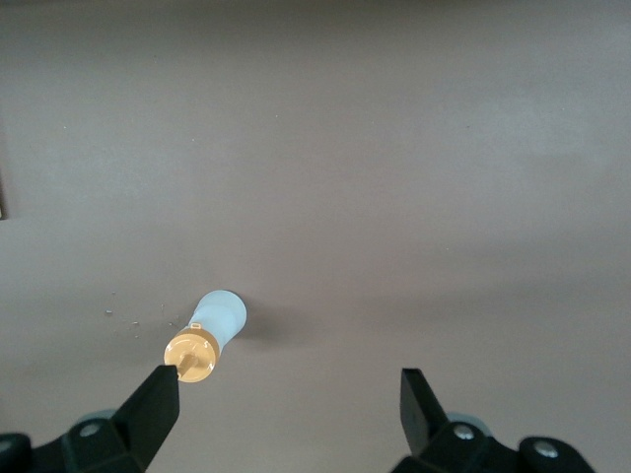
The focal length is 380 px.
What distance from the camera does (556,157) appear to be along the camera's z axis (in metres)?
0.528

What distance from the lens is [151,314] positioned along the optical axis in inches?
21.48

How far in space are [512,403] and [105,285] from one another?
62.3 centimetres

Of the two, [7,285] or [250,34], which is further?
[7,285]

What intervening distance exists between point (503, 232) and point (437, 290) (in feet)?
0.408

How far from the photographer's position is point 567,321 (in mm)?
557

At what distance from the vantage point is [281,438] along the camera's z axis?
0.571 metres

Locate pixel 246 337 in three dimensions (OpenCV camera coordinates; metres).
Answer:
(-0.103, 0.144, 0.552)

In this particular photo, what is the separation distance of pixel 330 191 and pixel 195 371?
284mm

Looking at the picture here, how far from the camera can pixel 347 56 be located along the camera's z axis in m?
0.509

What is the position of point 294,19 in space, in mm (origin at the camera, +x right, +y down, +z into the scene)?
(-31, -291, 502)

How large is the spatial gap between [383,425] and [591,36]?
0.619 meters

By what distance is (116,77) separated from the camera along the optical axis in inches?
19.96

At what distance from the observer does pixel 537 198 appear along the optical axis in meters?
0.535

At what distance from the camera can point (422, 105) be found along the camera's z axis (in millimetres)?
517

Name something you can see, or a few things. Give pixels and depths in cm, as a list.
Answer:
- sauce bottle (208, 335): 39.9 cm
